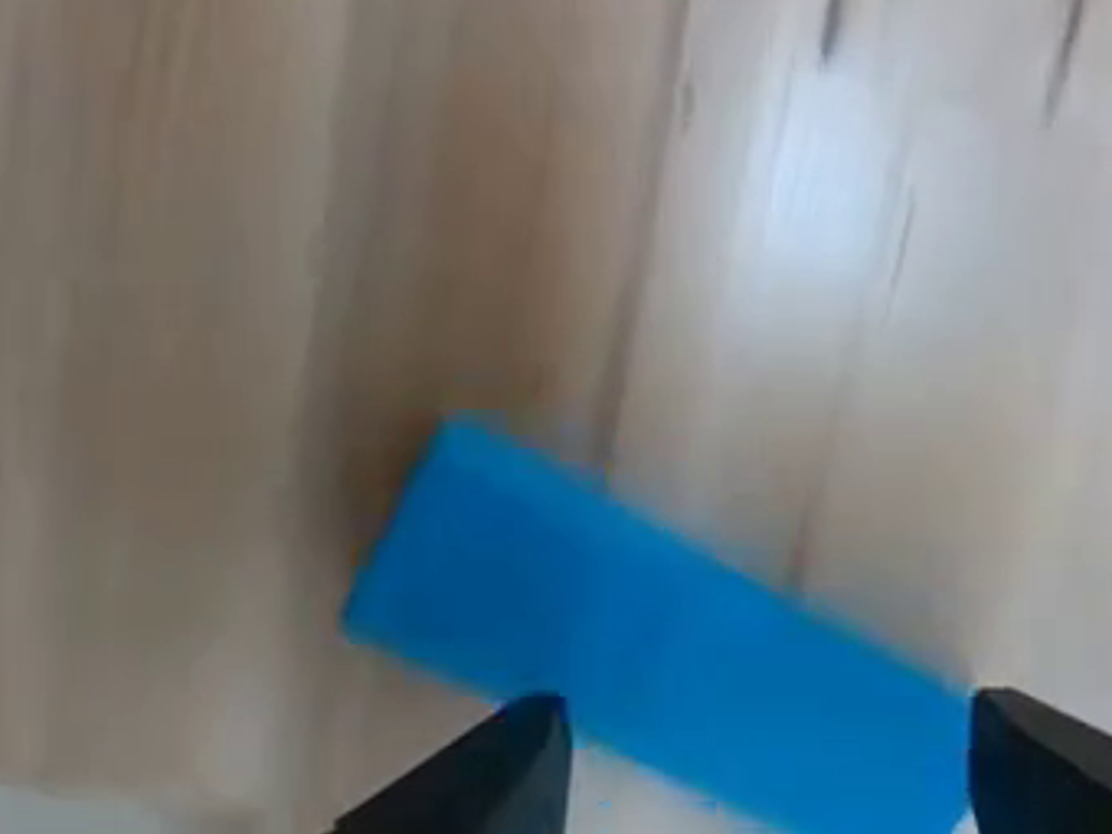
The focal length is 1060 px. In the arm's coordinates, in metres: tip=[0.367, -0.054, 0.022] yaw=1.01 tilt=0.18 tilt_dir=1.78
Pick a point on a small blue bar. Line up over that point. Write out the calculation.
Small blue bar: pixel (662, 649)
Spot straight below the gripper: (748, 684)
Error right in the image ~ -0.010 m
Error up in the image ~ 0.005 m
Image right, in the arm's axes = (cos(yaw), sin(yaw)) = (cos(1.01), sin(1.01)) = (0.532, 0.847)
Image up, in the arm's axes = (-sin(yaw), cos(yaw)) = (-0.847, 0.532)
Move = error right * image right + error up * image up = -0.010 * (0.532, 0.847) + 0.005 * (-0.847, 0.532) = (-0.010, -0.006) m
Goal = tip + move = (0.367, -0.054) + (-0.010, -0.006) = (0.357, -0.060) m
Distance to move = sqrt((-0.010)**2 + (-0.006)**2) = 0.012 m
Lined up to begin with (within 0.02 m)? 0.012 < 0.02, so yes
